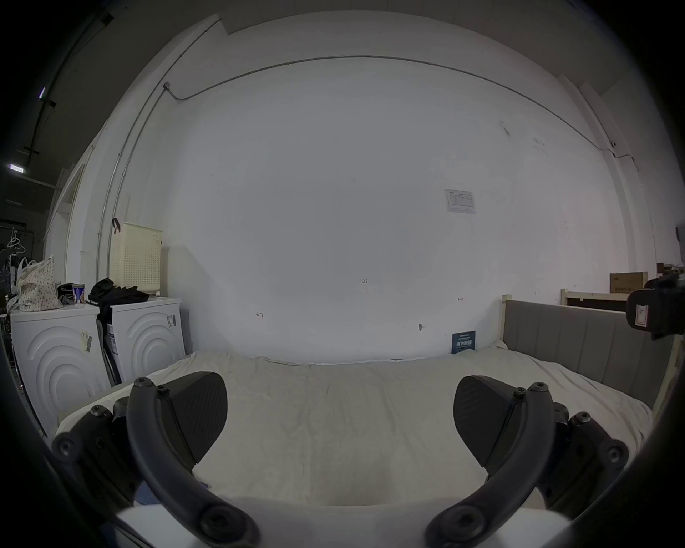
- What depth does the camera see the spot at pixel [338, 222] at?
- 1176 mm, roughly.
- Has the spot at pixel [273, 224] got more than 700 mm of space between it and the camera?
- yep
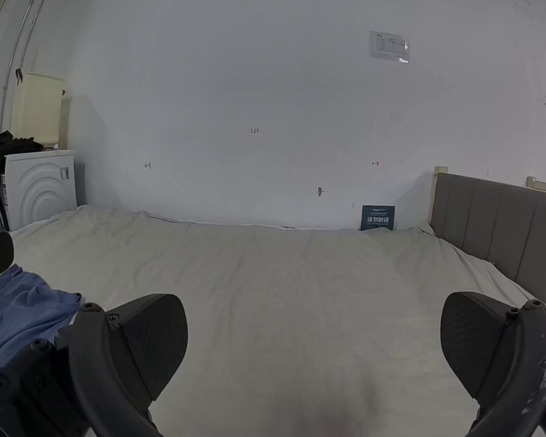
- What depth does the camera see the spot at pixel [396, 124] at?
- 999 mm, roughly.
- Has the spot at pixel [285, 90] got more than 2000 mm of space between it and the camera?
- nope
